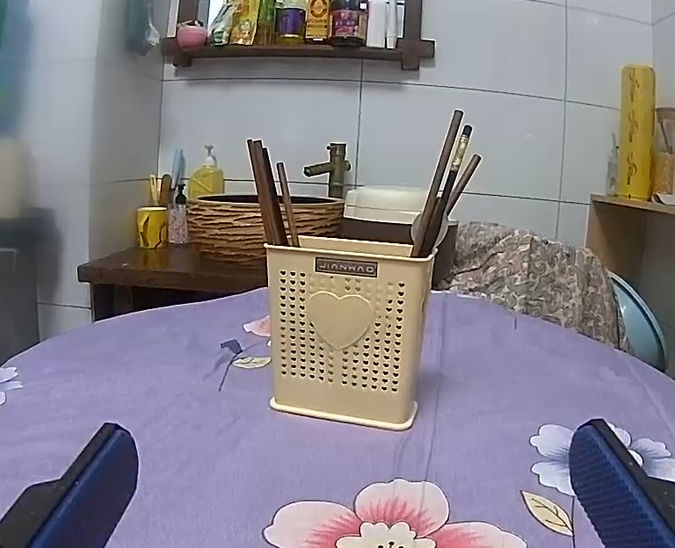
Operator: What depth does the camera see the spoon at pixel (424, 224) at? I need it in mm. Number only.
Robot: 439
Operator: distance from camera to the surface at (639, 399)? I need it in mm. Number only.
Robot: 505
Operator: Can you tell if the surface at (408, 464) is more than 900 mm away from the camera?
Robot: No
Operator: Tell me how far it is between the spoon at pixel (424, 224) and the surface at (408, 464). I need it in mm. Number only.
Robot: 194
Operator: please estimate depth for the surface at (31, 376)
I need it in mm. Number only.
Robot: 505
Operator: From the camera, how far is the surface at (264, 372)? I need it in mm. Number only.
Robot: 575
Operator: From the camera, how far is the surface at (542, 267)? I need it in mm. Number only.
Robot: 1035
